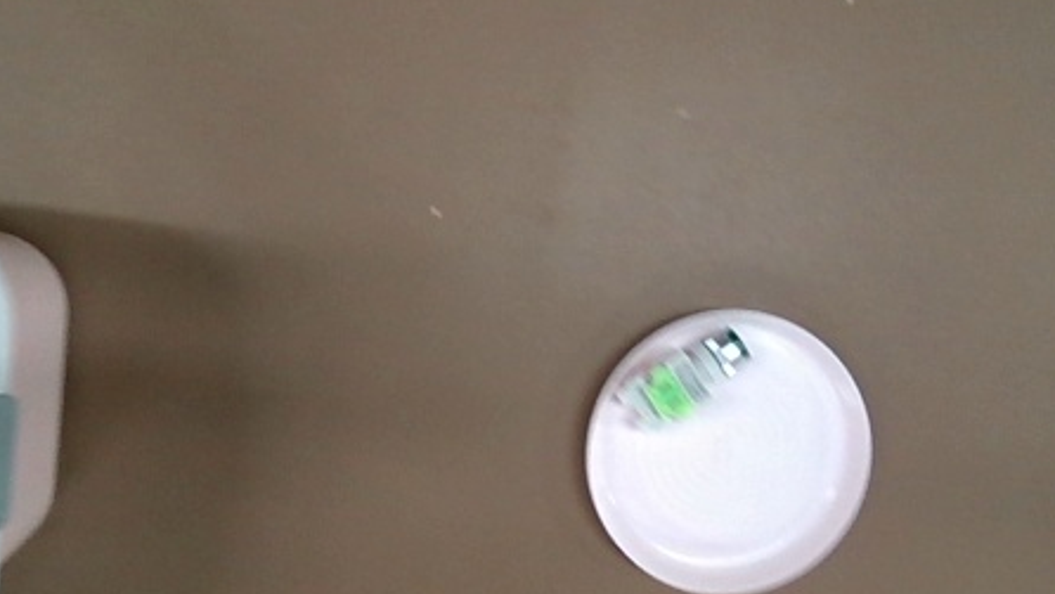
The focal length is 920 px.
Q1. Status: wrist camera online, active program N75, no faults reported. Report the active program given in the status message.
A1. N75

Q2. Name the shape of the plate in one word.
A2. Round

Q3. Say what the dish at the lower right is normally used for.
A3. Holding or serving food

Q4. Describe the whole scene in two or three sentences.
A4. A pale pinkish-white round plate sits on a plain brown surface, with a small, blurry clear-and-green item with a dark end lying on it. At the left edge, part of a pale pink object with rounded corners and a grey-green patch is visible. A few tiny light specks are scattered on the surface.

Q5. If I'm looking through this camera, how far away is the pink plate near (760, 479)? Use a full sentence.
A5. From the lens, the pink plate near (760, 479) is about 604 mm away.

